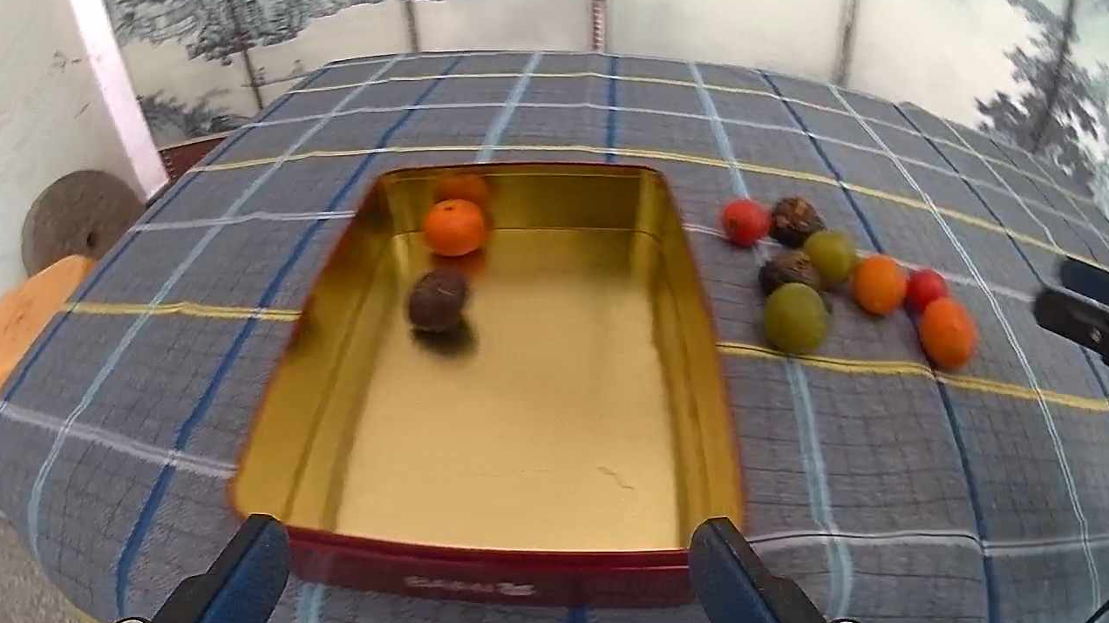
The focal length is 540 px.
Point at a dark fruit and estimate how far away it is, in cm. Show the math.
Position in the image: (438, 301)
Endpoints: (408, 295), (465, 310)
Size in pixels = sqrt((465 - 408)^2 + (310 - 295)^2) = 59 px
Physical size ≈ 3.1 cm
Depth = focal length * physical size / size in pixels = 540 * 3.1 / 59 = 28.4 cm
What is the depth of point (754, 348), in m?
0.26
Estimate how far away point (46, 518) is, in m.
0.22
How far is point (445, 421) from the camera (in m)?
0.25
